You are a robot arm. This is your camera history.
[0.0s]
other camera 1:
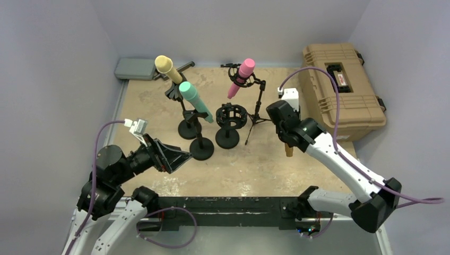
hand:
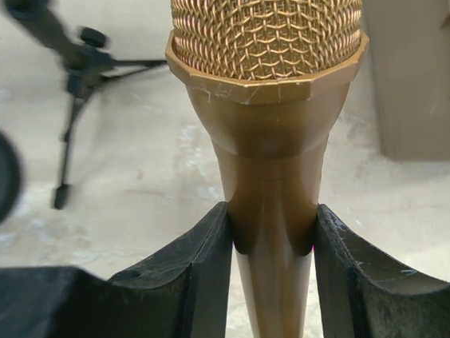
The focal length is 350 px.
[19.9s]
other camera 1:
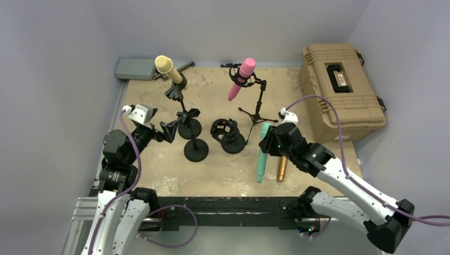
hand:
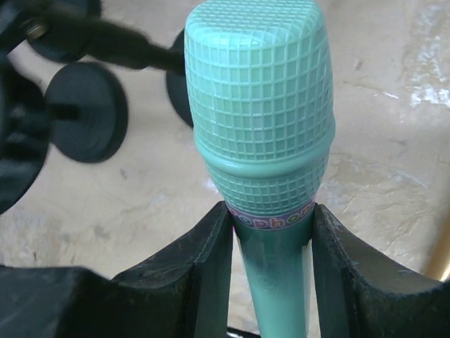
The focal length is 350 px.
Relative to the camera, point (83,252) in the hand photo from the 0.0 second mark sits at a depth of 13.0 inches.
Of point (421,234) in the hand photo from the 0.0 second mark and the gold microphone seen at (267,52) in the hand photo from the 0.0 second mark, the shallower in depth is the gold microphone seen at (267,52) in the hand photo from the 0.0 second mark.
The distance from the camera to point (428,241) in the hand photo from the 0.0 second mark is 14.5 inches.
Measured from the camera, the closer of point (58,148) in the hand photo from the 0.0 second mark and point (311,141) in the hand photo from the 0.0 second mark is point (311,141) in the hand photo from the 0.0 second mark.
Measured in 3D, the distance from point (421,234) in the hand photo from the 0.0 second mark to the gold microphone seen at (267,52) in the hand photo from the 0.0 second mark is 14.9 inches.
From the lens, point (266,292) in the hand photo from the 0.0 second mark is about 5.9 inches away.
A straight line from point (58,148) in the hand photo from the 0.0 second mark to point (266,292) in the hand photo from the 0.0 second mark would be 10.0 inches long.
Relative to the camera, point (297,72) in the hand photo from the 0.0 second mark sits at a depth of 2.9 inches.
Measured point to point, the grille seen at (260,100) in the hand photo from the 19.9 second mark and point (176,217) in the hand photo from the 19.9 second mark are 11.5 inches apart.
